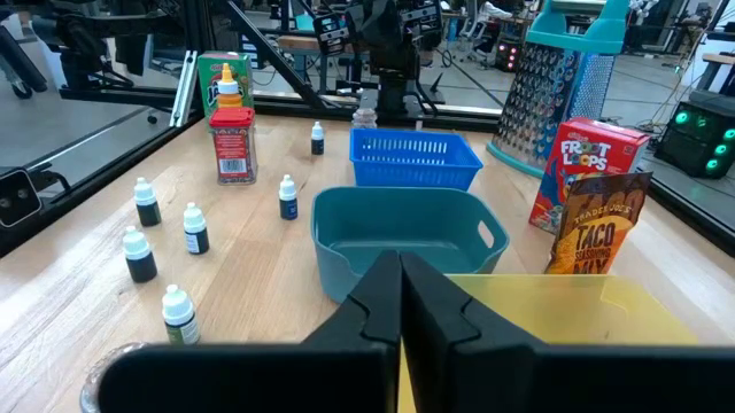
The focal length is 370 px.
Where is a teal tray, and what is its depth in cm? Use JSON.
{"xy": [422, 221], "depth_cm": 36.8}
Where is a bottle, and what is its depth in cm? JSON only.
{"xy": [195, 224], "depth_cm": 32.7}
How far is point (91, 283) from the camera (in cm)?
30.0
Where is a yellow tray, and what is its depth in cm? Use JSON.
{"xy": [572, 309], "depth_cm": 25.1}
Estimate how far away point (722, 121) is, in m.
2.685
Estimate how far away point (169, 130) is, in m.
0.613
